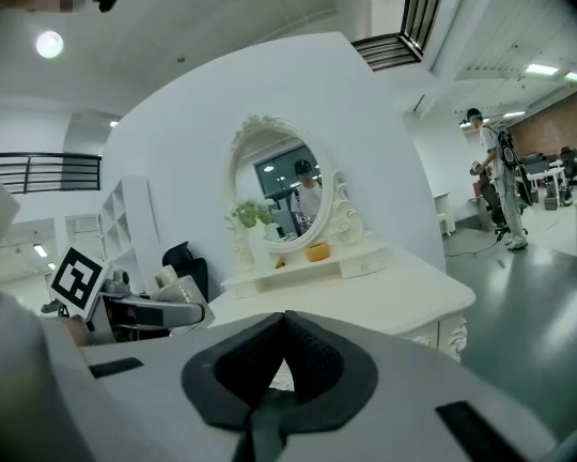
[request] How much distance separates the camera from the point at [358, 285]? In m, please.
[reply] 0.494 metres
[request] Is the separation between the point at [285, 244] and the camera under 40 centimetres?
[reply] No
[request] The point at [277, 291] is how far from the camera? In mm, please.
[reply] 671 millimetres
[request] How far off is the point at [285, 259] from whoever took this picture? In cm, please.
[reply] 73.3 centimetres
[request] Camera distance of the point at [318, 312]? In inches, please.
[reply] 16.6 inches
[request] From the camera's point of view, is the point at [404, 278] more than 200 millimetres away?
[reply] Yes
